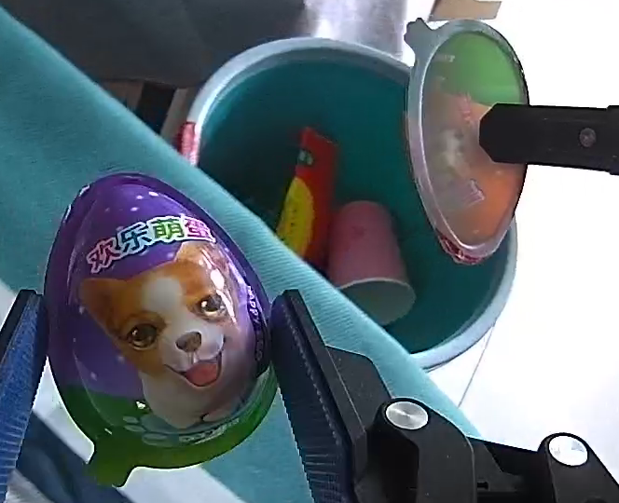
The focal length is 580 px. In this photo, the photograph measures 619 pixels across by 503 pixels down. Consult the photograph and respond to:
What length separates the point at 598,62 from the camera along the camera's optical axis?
142.6 centimetres

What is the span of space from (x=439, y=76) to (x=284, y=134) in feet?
0.942

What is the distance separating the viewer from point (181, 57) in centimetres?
44.1

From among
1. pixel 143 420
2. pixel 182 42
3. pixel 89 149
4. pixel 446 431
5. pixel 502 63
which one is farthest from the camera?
pixel 182 42

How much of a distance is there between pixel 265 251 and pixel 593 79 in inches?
56.89

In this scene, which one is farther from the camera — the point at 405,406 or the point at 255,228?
the point at 255,228

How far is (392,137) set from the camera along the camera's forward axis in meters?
0.444

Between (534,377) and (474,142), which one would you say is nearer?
(474,142)

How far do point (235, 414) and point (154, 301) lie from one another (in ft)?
0.094

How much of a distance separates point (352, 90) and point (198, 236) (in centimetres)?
32.6

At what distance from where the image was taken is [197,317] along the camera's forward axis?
109 mm

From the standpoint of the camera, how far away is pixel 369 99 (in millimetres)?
423

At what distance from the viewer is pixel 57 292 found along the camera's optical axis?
116mm

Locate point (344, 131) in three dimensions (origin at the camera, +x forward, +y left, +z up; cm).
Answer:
(45.4, -3.0, 9.4)

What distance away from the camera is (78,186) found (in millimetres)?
222

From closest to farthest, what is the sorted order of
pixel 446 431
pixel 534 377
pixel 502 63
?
1. pixel 446 431
2. pixel 502 63
3. pixel 534 377

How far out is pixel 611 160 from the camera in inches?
5.87

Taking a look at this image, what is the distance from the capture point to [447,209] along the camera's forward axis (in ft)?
0.565

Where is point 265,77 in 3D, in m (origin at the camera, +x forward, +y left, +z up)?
(0.377, 0.028, 0.118)

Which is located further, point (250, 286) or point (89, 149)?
point (89, 149)

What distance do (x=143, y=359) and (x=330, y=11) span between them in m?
0.357

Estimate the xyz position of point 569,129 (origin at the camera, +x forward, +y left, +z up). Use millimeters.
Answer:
(157, -80, 32)

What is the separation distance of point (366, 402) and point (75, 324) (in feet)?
0.198
